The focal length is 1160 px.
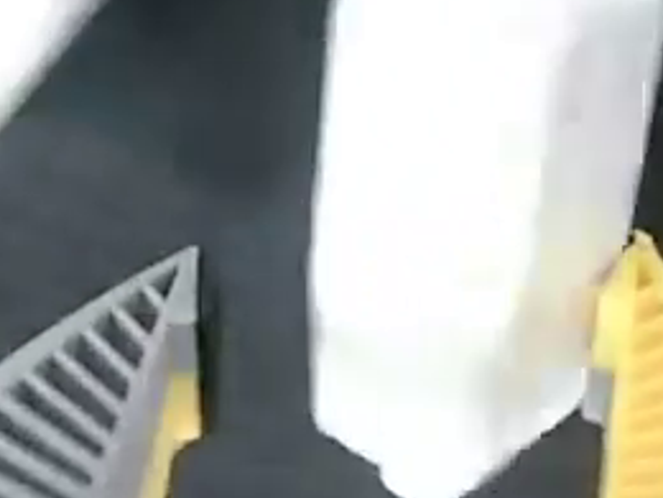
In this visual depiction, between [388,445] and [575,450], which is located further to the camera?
[575,450]

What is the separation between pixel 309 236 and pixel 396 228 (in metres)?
0.031

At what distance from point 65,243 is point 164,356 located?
0.038 m

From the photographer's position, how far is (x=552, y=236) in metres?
0.108

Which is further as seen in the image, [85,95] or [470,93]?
[85,95]

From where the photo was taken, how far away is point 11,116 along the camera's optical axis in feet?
0.459

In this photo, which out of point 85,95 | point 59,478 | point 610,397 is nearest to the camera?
point 59,478

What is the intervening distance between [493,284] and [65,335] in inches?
1.60

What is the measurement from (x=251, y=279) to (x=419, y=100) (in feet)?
0.147

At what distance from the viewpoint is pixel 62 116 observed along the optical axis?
0.139 metres

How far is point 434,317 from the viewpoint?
112 mm

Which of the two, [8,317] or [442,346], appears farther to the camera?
[8,317]

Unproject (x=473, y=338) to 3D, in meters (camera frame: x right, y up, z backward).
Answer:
(0.013, -0.008, -0.111)

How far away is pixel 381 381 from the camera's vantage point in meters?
0.116

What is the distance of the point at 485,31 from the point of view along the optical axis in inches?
3.96

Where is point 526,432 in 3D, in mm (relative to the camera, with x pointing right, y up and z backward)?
(19, -18, -118)

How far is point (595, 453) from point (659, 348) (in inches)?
1.37

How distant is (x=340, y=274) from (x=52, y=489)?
3.5 centimetres

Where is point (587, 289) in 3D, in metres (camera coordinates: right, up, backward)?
(0.025, -0.004, -0.118)

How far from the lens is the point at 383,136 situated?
0.108 metres

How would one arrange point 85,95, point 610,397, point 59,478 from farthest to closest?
point 85,95, point 610,397, point 59,478

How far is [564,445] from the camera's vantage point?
0.471 feet

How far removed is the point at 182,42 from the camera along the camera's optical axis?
0.135 m
